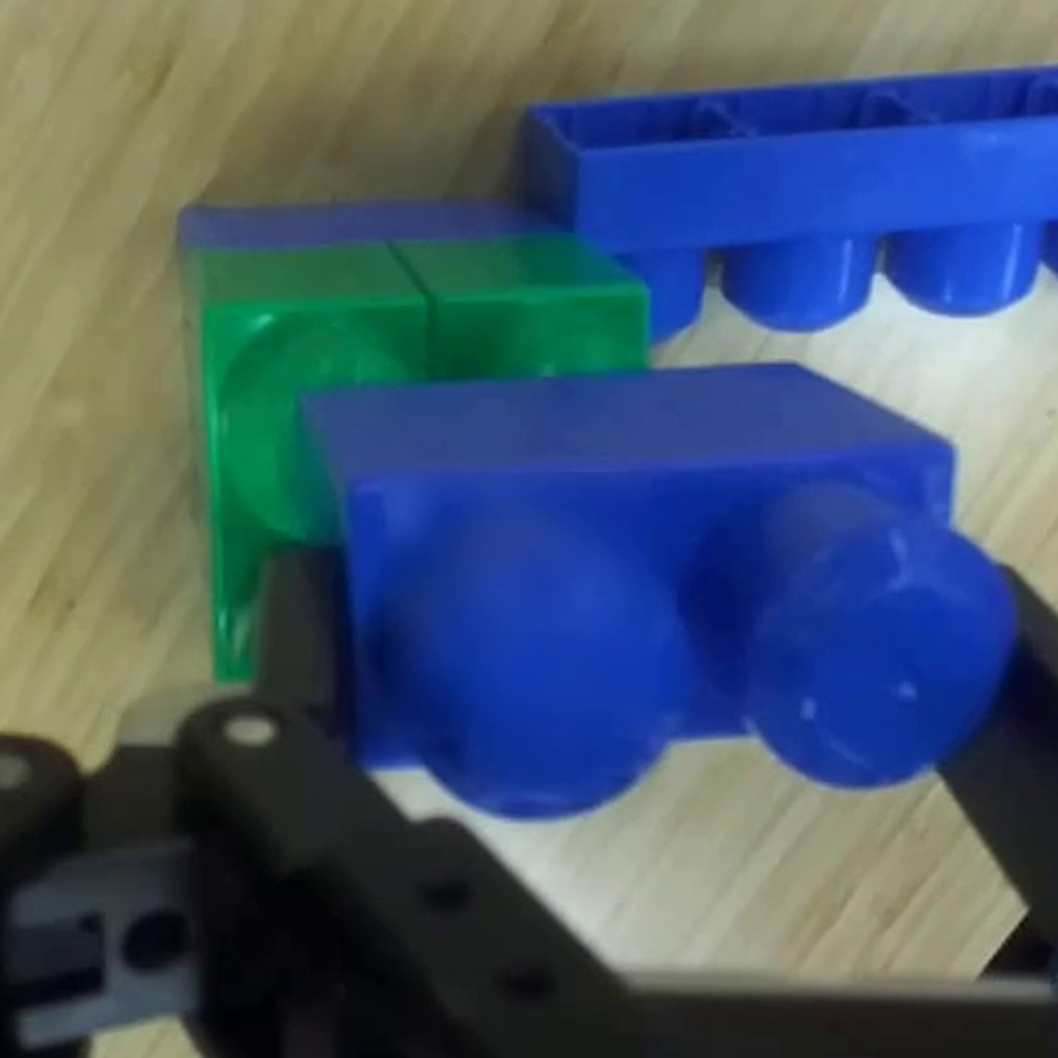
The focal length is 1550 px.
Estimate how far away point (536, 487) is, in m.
0.15
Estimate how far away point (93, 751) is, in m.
0.31
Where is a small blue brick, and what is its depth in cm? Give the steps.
Pixel: (407, 220)
Edge pixels: (180, 228), (544, 217)
Apparent size = √((544 − 180)² + (228 − 217)²) = 364 px
Actual size ≈ 6.0 cm
Distance = focal length × actual size / apparent size = 1550 × 6.0 / 364 = 25.5 cm
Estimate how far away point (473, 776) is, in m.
0.15
